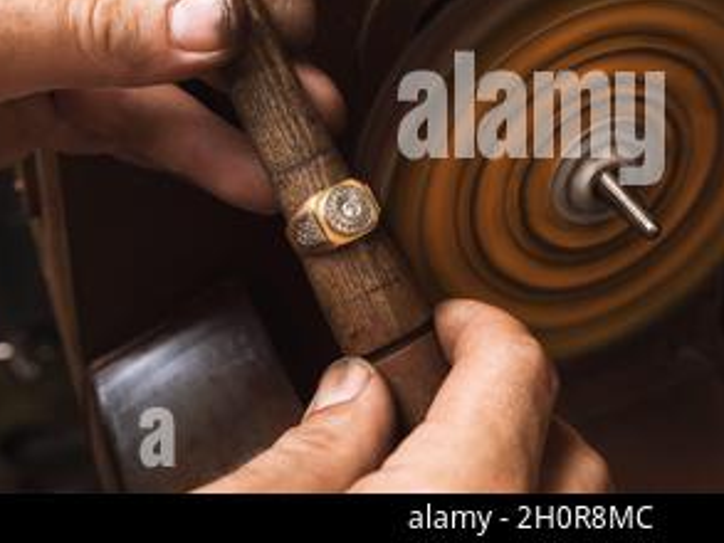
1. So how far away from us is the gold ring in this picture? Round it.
About 0.41 m
